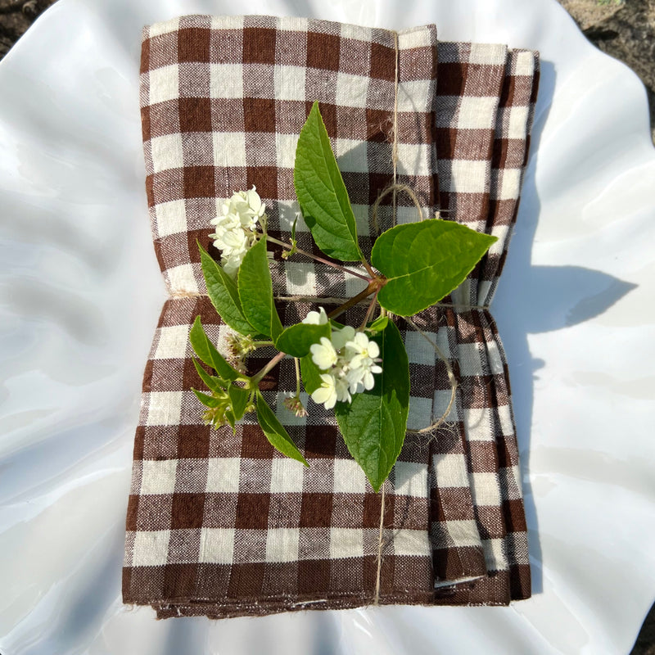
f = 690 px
Operator: Measure the width of the gingham napkin at pixel (241, 483) from the image.
Robot: About 146 millimeters across.
Operator: the small white blossom at pixel (237, 228), width
Robot: I'd say 18 millimeters.
Operator: Of the white flower cluster at pixel (342, 362) and the gingham napkin at pixel (241, 483), which one is farther from the camera?
Robot: Farther: the gingham napkin
Operator: What is the length of the white flower cluster at pixel (342, 362) at its widest or tallest, whichever is longer?
Robot: About 32 millimeters, I think.
Operator: what length is the green leaf at pixel (380, 411)
Robot: I'd put the green leaf at pixel (380, 411) at 59 millimeters.
Operator: Camera distance of the small white blossom at pixel (237, 228)?
Robot: About 253 millimeters.
Operator: Tell me how long the gingham napkin at pixel (241, 483) is, end to end.
Robot: Roughly 254 millimeters at its longest.
